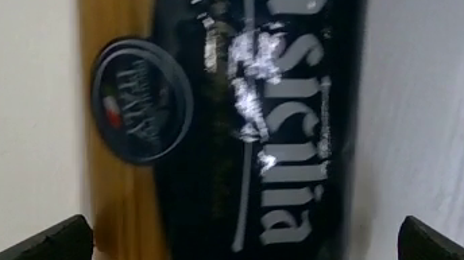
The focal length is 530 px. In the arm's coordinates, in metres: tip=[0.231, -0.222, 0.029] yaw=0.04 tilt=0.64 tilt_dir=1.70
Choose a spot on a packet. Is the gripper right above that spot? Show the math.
Packet: at (223, 147)
Going straight down, the gripper lands at: (241, 224)
Gap right in the image ~ -0.002 m
Gap up in the image ~ 0.024 m
Image right, in the arm's axes = (cos(yaw), sin(yaw)) = (cos(0.04), sin(0.04)) = (0.999, 0.040)
Image up, in the arm's axes = (-sin(yaw), cos(yaw)) = (-0.040, 0.999)
Move = gap right * image right + gap up * image up = -0.002 * (0.999, 0.040) + 0.024 * (-0.040, 0.999) = (-0.003, 0.024) m
Target = tip + move = (0.231, -0.222) + (-0.003, 0.024) = (0.228, -0.198) m
Distance to move = sqrt((-0.003)**2 + 0.024**2) = 0.024 m
Lined up (within 0.02 m)? 0.024 >= 0.02, so no
